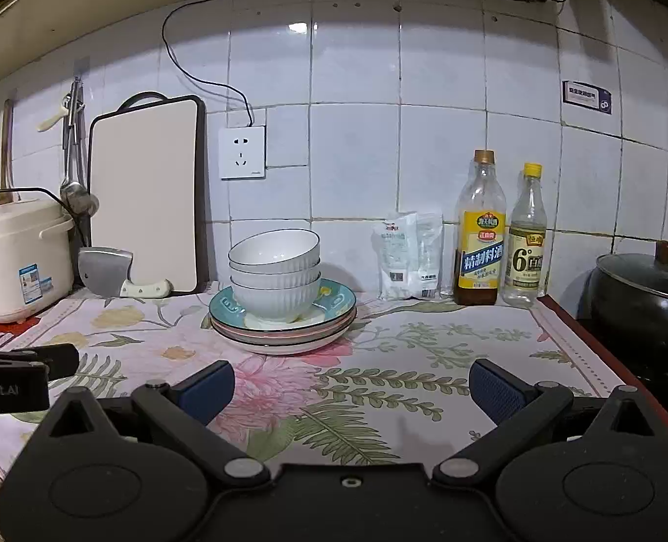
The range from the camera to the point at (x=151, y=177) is 24in.
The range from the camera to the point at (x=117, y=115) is 23in.
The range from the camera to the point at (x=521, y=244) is 22in.
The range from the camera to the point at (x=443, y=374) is 15in.
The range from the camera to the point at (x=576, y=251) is 23in.
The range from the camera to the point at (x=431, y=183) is 23in.
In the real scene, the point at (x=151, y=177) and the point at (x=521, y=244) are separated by 26in, point to point.
